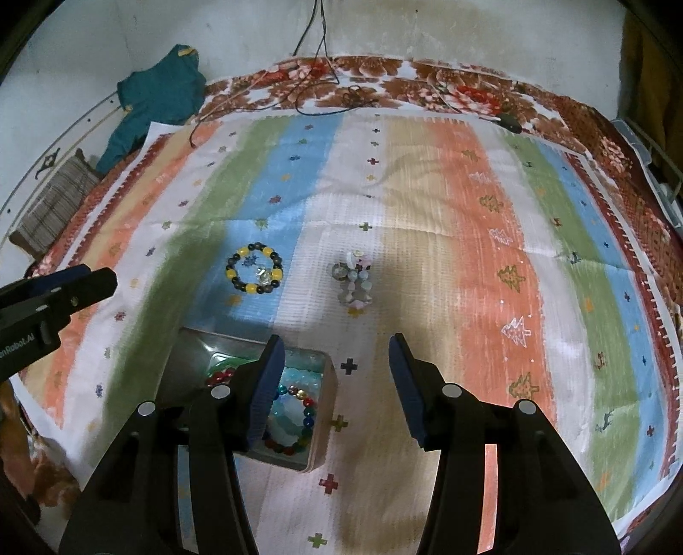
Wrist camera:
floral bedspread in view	yes
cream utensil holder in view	no
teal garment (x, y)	(160, 100)
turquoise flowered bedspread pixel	not visible
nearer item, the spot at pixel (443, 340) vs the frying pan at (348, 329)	no frying pan in view
